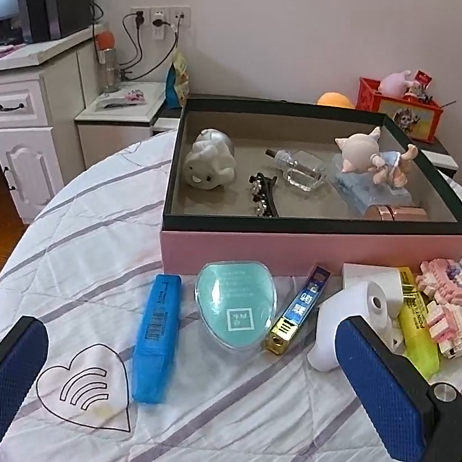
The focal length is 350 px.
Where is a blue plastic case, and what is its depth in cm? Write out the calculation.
Position in the image: (157, 338)
Opposite edges: (136, 336), (177, 343)
Size in pixels = √((177 − 136)² + (343 − 336)²) = 42 px
Physical size ≈ 2.7 cm
Depth = focal length × physical size ÷ size in pixels = 350 × 2.7 ÷ 42 = 22.5 cm
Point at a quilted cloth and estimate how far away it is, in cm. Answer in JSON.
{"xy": [225, 456], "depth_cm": 16.5}
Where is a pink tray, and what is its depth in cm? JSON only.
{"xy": [315, 245], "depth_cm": 25.1}
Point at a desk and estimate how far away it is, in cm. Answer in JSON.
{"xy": [196, 456], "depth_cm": 16.5}
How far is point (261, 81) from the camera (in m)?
1.37
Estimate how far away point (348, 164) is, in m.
0.31
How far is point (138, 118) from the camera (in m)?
1.18
